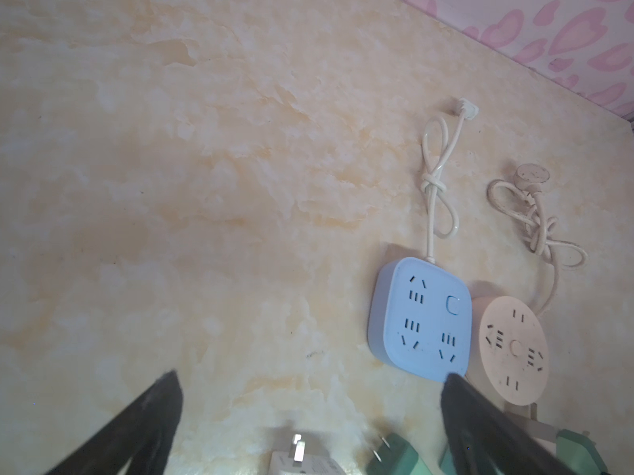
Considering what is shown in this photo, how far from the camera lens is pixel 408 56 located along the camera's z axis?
0.379 m

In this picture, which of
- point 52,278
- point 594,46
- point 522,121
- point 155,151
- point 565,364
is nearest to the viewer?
point 52,278

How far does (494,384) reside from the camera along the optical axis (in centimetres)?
26.4

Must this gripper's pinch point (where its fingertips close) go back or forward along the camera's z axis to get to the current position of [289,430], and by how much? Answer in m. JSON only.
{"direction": "forward", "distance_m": 0.123}

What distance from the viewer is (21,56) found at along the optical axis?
8.17 inches

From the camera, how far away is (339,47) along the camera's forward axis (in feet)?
1.103

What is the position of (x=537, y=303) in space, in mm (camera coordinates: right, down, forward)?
(287, 80, 356)

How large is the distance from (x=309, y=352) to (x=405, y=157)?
0.241 meters

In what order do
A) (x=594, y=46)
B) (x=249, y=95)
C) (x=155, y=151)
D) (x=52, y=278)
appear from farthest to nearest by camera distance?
1. (x=594, y=46)
2. (x=249, y=95)
3. (x=155, y=151)
4. (x=52, y=278)

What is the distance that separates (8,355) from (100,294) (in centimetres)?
5.8

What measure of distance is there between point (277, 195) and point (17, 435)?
0.775 feet

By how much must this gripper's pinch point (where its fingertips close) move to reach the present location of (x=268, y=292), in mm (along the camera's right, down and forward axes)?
(-39, -5, 141)

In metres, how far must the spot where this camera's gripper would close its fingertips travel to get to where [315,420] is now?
0.162

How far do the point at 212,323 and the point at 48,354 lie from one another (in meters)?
0.105

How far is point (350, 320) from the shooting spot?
25.7 cm

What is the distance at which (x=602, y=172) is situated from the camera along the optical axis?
19.49 inches

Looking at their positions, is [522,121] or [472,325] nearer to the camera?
[472,325]

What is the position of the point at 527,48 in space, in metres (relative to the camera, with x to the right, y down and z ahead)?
(0.381, -0.321, 0.495)

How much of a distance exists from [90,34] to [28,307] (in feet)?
0.731

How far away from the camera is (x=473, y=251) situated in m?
0.336

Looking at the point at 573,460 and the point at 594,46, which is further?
the point at 594,46

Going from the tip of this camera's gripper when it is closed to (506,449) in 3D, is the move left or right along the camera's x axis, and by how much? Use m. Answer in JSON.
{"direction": "right", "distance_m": 0.050}

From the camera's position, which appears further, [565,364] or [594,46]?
[594,46]

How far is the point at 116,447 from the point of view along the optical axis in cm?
6.3

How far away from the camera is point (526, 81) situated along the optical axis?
1.565 feet

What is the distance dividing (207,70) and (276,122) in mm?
82

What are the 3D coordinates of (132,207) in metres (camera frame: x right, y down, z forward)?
(-0.150, -0.023, 0.212)
